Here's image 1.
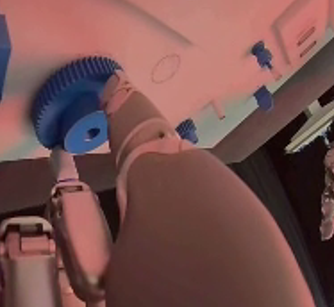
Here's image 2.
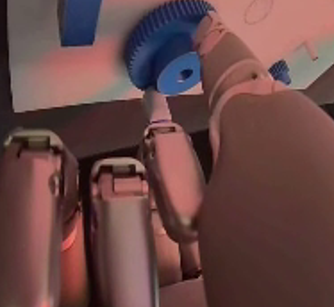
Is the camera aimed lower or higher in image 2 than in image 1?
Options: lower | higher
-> lower
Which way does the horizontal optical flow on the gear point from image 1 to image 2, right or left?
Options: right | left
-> right
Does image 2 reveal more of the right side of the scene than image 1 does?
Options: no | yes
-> no
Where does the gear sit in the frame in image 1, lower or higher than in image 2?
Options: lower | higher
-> lower
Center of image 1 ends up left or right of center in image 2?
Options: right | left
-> right
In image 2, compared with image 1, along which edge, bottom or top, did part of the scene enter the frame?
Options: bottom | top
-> bottom
